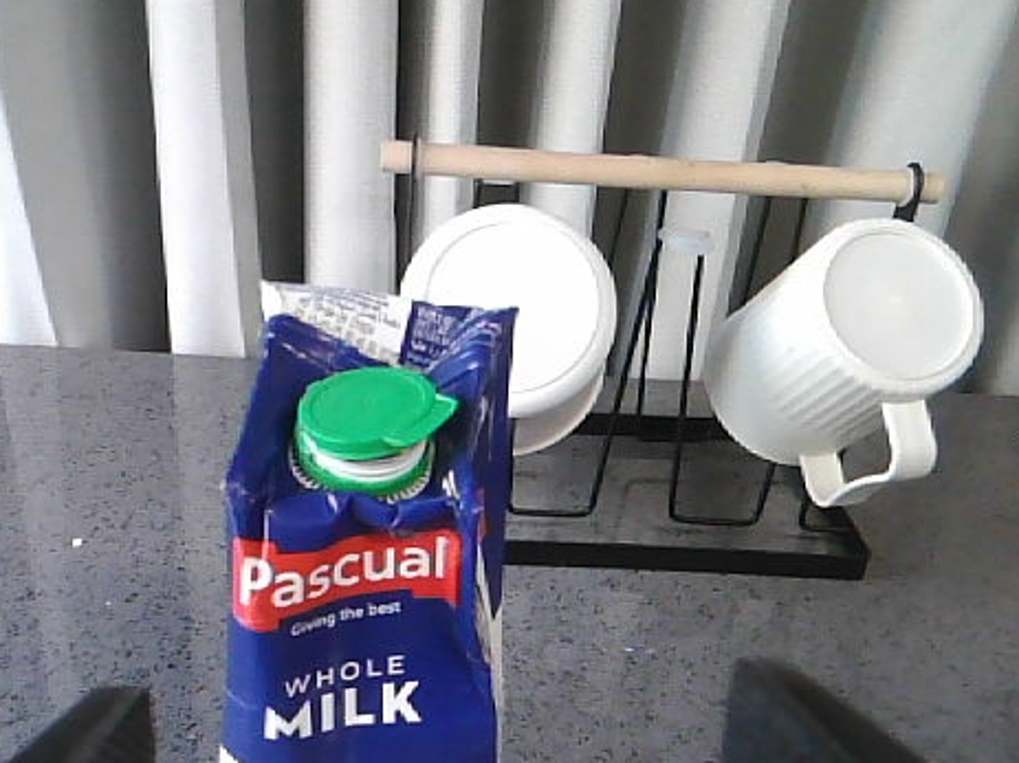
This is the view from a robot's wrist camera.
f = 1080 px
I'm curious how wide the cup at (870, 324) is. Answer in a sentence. From the image, the width of the cup at (870, 324) is estimated at 114 millimetres.
